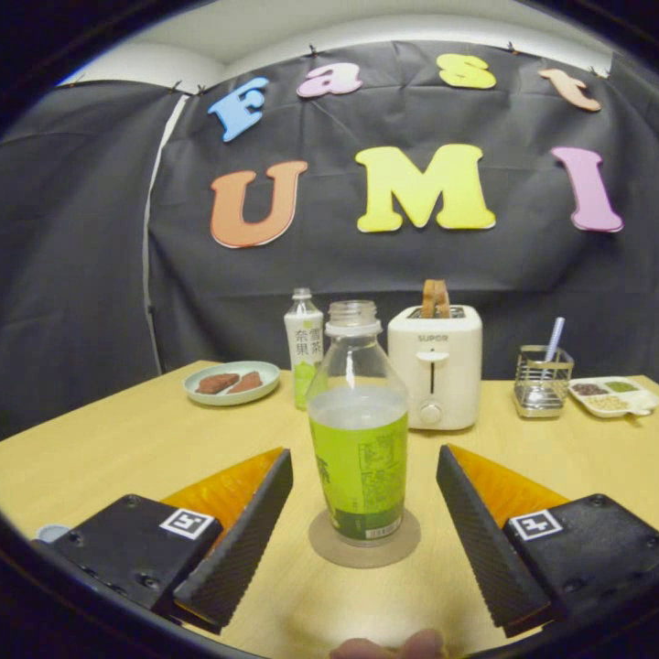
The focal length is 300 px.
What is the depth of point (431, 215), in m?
0.647
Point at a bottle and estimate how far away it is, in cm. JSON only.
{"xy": [355, 390], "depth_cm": 16.3}
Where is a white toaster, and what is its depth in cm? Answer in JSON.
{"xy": [437, 344], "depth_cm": 36.7}
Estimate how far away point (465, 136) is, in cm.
58.4
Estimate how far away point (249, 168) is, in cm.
70.6
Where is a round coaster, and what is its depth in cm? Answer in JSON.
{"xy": [335, 550], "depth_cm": 18.5}
